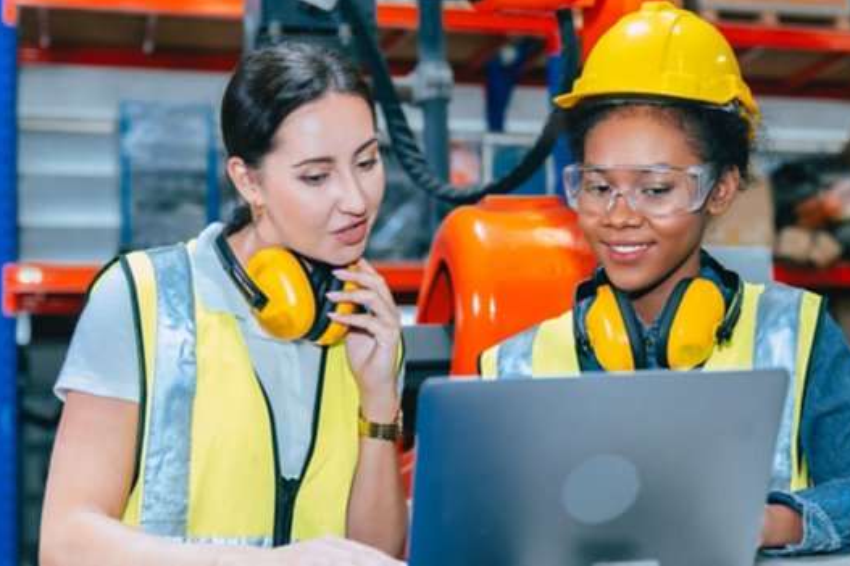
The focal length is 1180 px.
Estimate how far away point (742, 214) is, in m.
4.094
